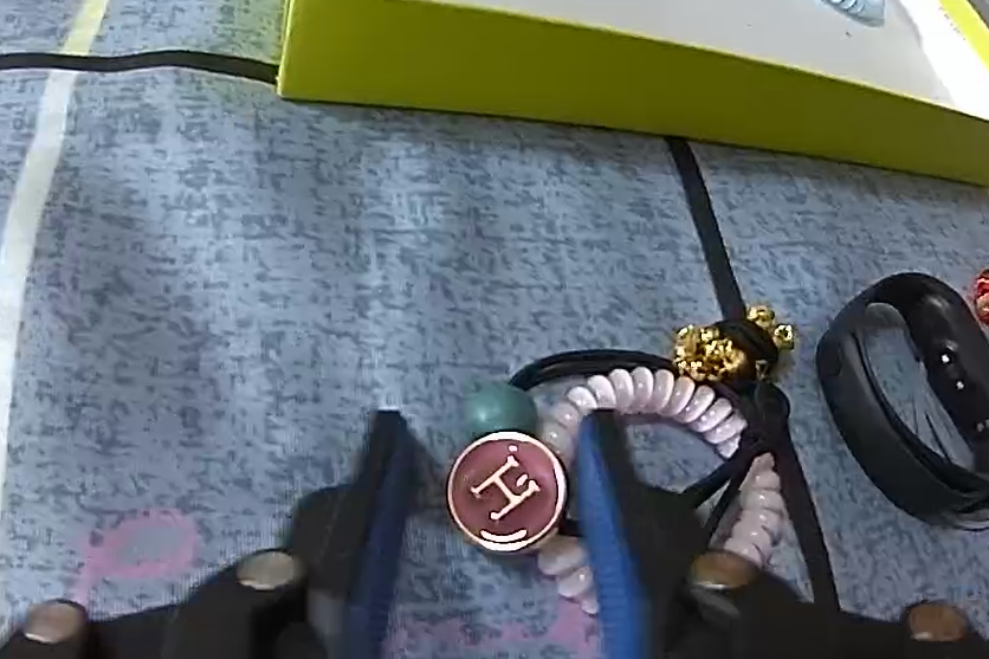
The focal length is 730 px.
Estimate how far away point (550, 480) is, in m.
0.116
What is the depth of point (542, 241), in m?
0.160
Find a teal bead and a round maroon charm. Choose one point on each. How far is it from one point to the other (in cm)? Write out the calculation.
Teal bead: pixel (491, 409), depth ≈ 12.7 cm
Round maroon charm: pixel (504, 484), depth ≈ 11.6 cm
Offset across the image ≈ 1.0 cm
Depth offset = 12.7 - 11.6 = 1.1 cm
Total distance = √(offset across the image² + depth offset²) = √(1.0² + 1.1²) = 1.5 cm
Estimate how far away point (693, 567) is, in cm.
8.0
